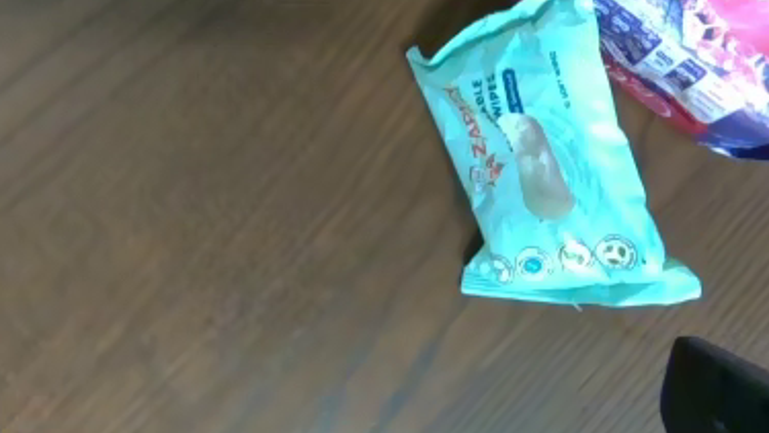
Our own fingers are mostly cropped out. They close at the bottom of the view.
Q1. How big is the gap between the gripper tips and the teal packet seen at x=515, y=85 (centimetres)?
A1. 18.7 cm

